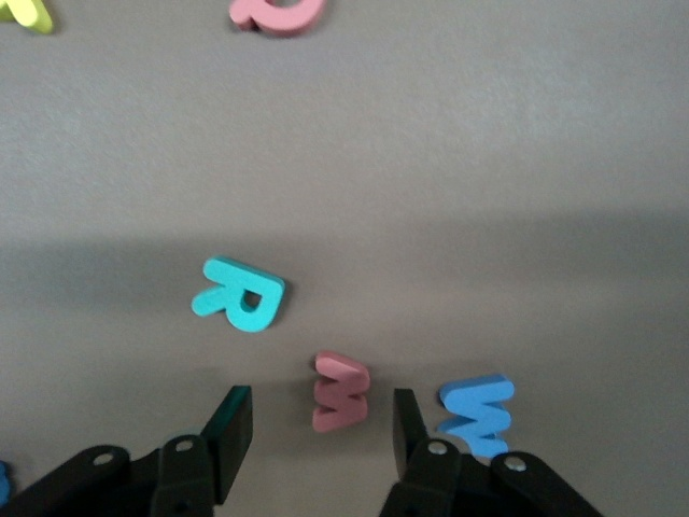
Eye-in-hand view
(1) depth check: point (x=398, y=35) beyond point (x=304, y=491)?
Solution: no
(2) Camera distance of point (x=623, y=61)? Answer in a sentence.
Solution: The distance between the lens and point (x=623, y=61) is 16.8 cm.
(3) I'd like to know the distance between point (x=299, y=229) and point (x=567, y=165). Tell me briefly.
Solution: Straight-line distance, point (x=299, y=229) to point (x=567, y=165): 11.7 cm.
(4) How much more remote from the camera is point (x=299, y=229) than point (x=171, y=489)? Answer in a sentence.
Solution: Depth-wise, point (x=299, y=229) exceeds point (x=171, y=489) by 8.8 cm.
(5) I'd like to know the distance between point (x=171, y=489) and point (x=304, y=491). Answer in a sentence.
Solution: Measured in 3D, the distance from point (x=171, y=489) to point (x=304, y=491) is 12.7 cm.
